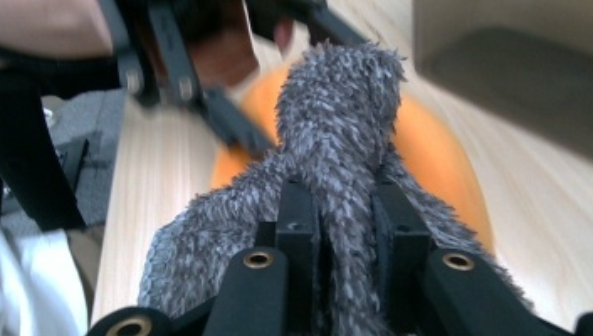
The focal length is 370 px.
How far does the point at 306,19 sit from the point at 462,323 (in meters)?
0.153

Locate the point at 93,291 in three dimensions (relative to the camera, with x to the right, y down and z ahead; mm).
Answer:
(-168, 102, 300)

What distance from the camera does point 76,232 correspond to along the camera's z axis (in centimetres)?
35.4

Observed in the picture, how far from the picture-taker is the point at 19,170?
43.9cm

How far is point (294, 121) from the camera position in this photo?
0.103 metres

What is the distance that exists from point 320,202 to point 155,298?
0.044m

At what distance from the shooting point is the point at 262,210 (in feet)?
0.306

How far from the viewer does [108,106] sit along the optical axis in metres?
1.622

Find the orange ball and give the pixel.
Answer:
(444, 152)

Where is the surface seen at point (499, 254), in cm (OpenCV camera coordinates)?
(11.2, 4.8, 19.8)

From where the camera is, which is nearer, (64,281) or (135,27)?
(135,27)

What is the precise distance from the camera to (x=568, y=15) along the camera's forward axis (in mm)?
304

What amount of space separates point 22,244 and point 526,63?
48.0 centimetres

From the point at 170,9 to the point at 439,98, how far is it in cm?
21.8

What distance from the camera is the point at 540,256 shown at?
19.4 cm

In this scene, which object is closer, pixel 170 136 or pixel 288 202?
pixel 288 202

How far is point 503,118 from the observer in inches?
10.66

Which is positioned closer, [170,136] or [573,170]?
[573,170]
